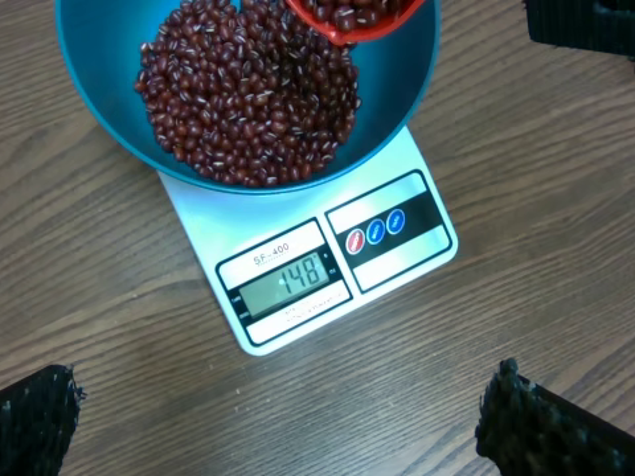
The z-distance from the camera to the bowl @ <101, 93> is 18.7 centimeters.
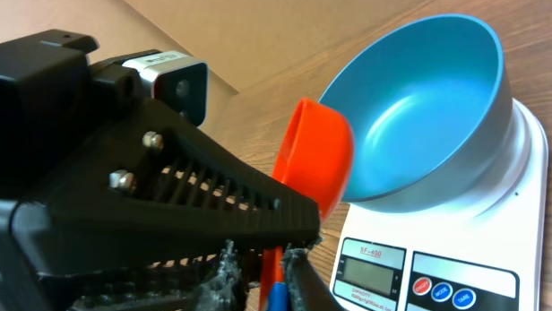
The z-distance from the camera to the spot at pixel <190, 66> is 14.6 centimeters.
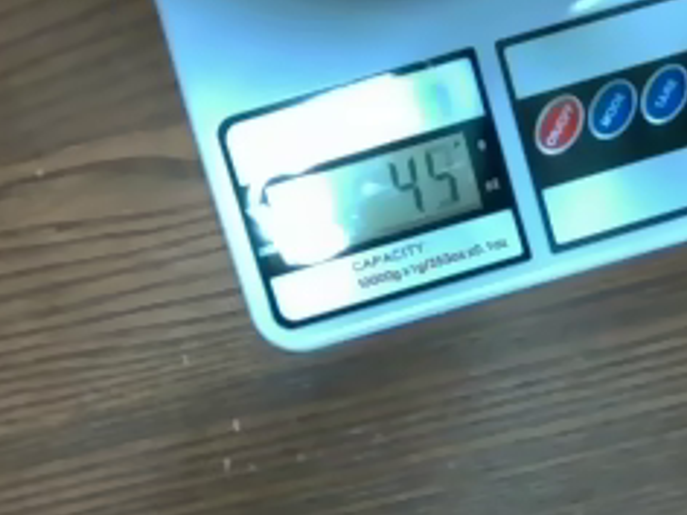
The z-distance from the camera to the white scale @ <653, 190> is 24.0 centimeters.
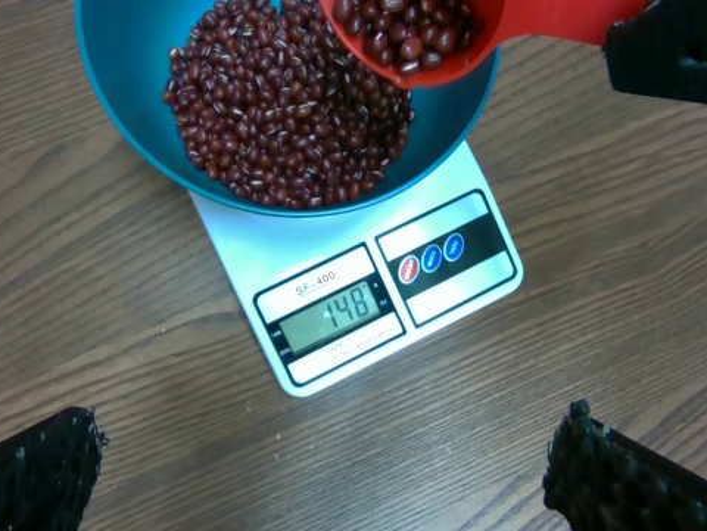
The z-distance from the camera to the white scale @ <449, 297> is 27.1 centimeters.
